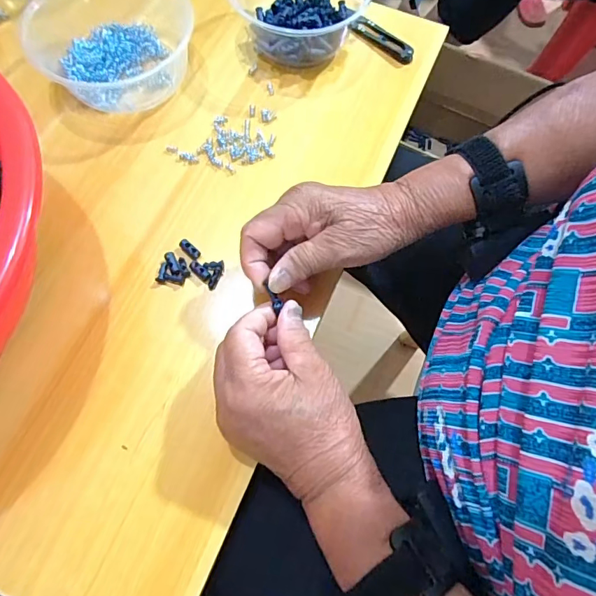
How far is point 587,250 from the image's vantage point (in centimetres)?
20.2

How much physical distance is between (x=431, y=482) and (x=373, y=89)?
36.3cm

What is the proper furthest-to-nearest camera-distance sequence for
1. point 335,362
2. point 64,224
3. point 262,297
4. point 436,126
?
1. point 436,126
2. point 335,362
3. point 64,224
4. point 262,297

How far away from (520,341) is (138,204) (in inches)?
12.43

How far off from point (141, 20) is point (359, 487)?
18.39 inches

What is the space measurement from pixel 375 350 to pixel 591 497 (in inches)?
26.76

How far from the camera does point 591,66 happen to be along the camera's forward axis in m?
0.962

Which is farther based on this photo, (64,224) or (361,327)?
(361,327)

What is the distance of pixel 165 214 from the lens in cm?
38.3

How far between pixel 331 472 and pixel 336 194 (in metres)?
0.175

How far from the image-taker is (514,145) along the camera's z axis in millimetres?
284

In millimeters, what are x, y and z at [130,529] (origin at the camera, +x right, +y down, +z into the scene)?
(-109, 151, 303)

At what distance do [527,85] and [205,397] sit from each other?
835 millimetres

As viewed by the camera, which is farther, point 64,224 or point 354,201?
point 64,224

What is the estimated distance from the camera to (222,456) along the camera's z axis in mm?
319

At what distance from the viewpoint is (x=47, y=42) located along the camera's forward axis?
408mm

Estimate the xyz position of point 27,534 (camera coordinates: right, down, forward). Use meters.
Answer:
(-0.175, 0.153, 0.302)

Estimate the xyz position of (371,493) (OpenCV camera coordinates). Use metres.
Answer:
(0.042, 0.110, 0.253)

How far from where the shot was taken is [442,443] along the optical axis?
0.290m

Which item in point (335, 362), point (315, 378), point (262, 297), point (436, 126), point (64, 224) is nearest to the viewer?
point (315, 378)

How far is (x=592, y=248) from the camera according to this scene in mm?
199

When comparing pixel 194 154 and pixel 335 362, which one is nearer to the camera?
pixel 194 154

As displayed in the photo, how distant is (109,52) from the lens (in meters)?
0.421
